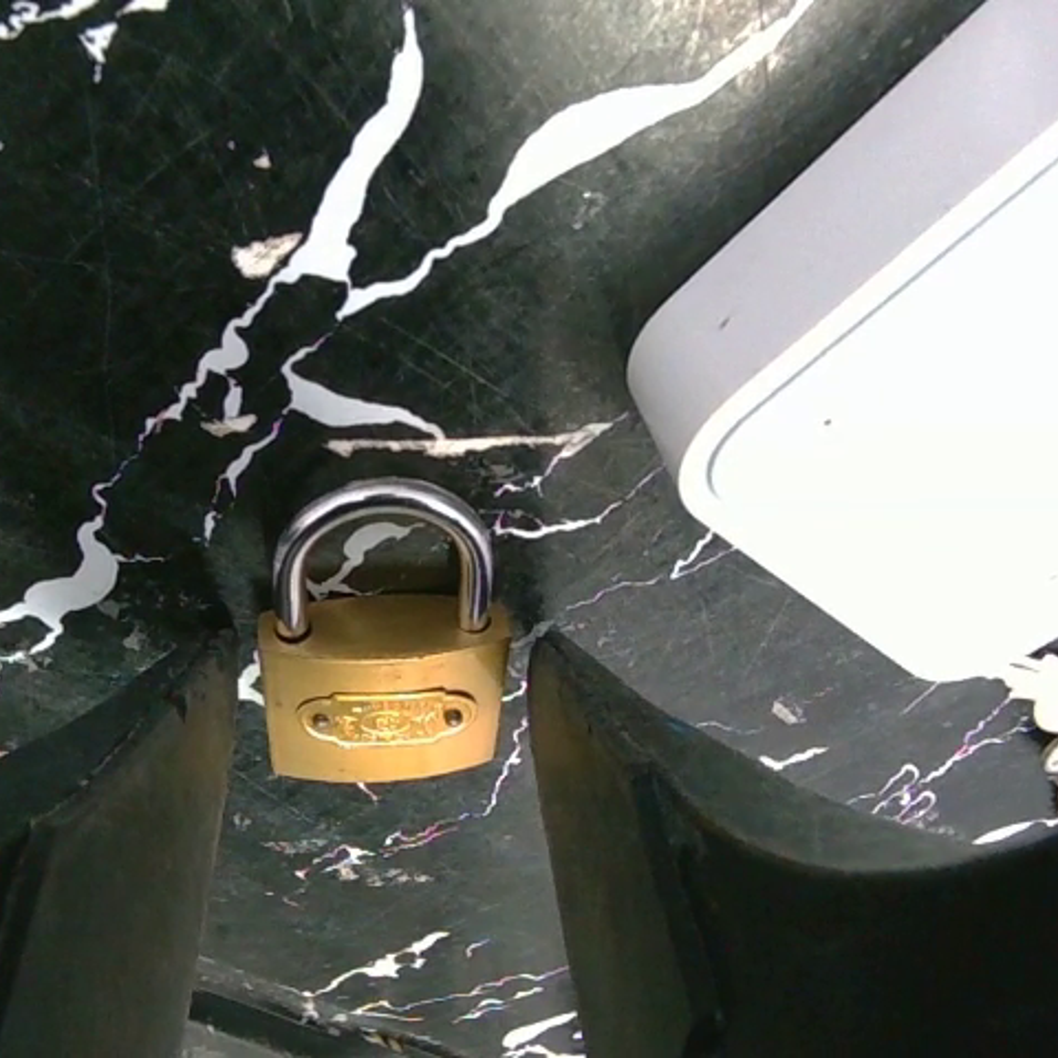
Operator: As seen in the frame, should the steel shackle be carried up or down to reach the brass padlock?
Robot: down
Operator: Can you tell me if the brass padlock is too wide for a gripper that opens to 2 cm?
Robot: yes
